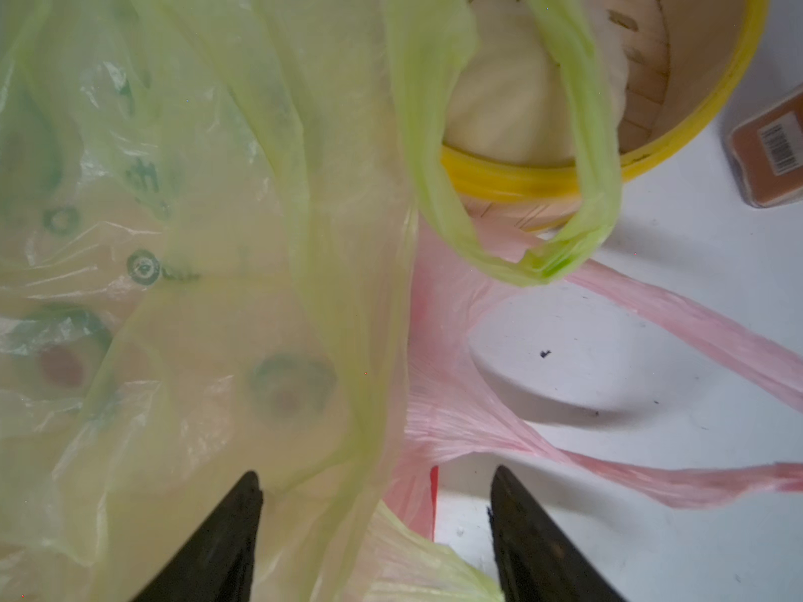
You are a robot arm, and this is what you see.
### The bag @ (459,421): left or right of the hand?
Right

### depth of the bag @ (459,421)
6 inches

